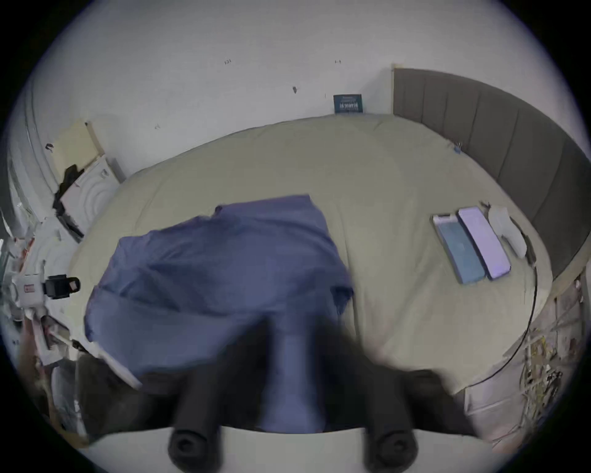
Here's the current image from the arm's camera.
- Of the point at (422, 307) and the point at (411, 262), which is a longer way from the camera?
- the point at (411, 262)
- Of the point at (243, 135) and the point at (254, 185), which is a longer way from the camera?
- the point at (243, 135)
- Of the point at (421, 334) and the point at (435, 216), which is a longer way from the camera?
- the point at (435, 216)
